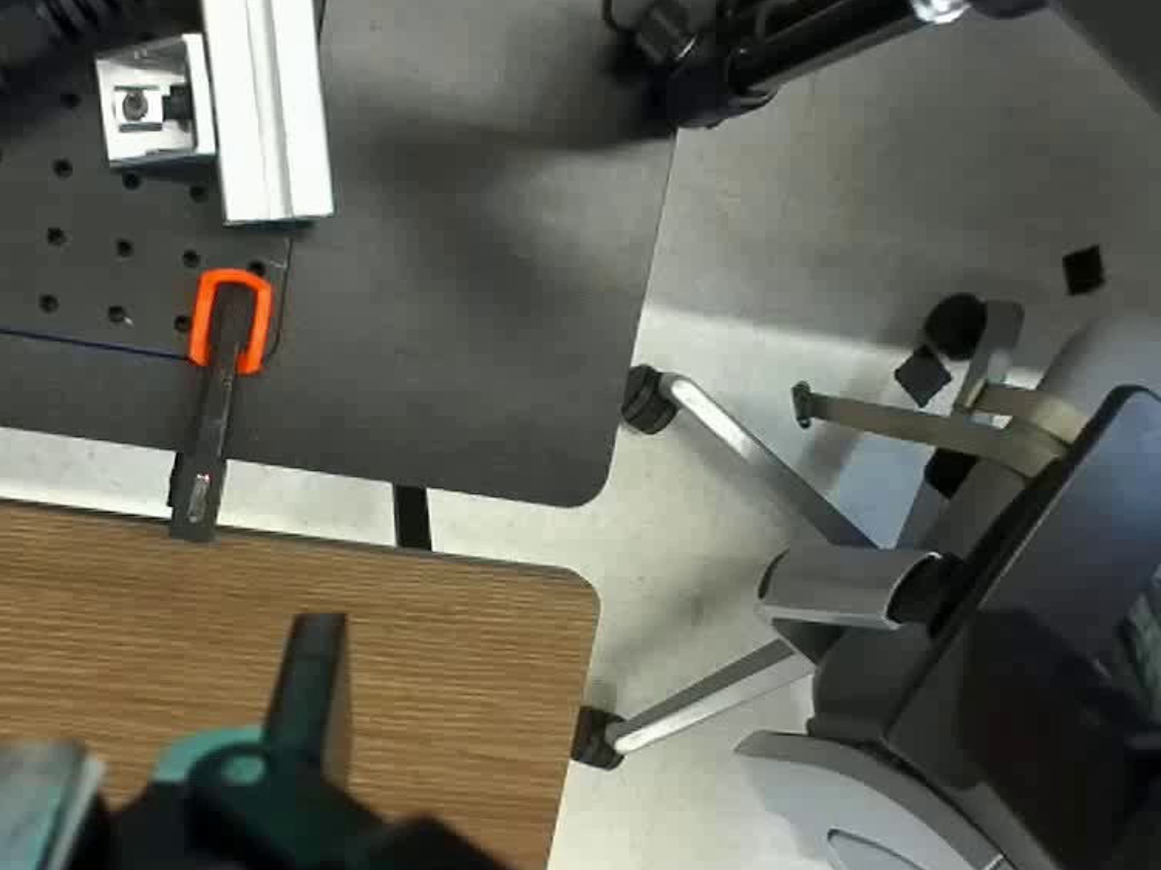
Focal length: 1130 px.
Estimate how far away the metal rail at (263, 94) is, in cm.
40.5
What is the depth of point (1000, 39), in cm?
123.5
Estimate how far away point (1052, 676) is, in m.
0.139
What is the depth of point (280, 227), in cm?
44.2
